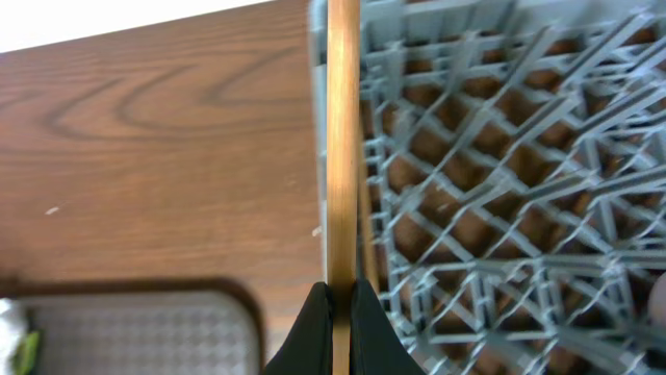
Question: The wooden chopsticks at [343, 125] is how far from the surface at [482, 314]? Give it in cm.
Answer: 25.3

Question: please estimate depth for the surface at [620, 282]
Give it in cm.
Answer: 25.8

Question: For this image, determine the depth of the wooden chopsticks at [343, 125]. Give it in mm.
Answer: 76

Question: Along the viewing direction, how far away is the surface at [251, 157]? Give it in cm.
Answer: 34.0

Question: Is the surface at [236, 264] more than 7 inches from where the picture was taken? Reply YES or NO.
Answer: YES

